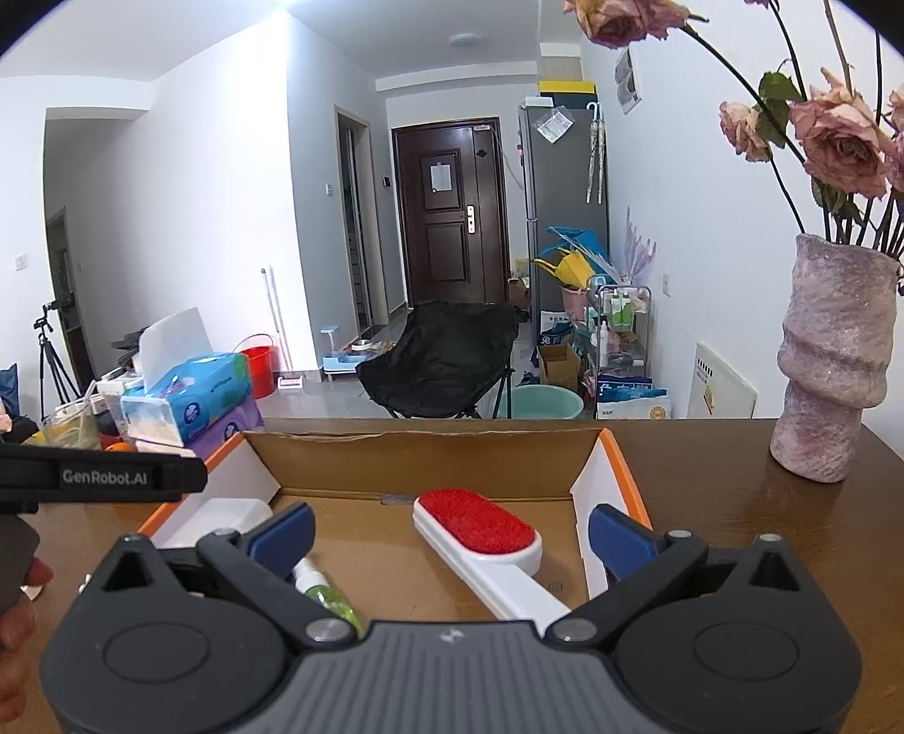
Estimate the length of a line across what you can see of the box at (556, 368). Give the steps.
Real span ≈ 21.0 cm
Edges: (540, 368), (580, 368)
Apparent span = 580 − 540 = 40 px
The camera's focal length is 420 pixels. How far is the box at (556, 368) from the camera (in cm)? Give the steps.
Distance from the camera = focal length × real span / apparent span = 420 × 21.0 / 40 = 220.5 cm
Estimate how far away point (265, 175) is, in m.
2.238
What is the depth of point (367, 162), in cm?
351.4
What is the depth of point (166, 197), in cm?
235.7
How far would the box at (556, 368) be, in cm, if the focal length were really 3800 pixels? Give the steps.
Distance from the camera = focal length × real span / apparent span = 3800 × 21.0 / 40 = 1995.0 cm
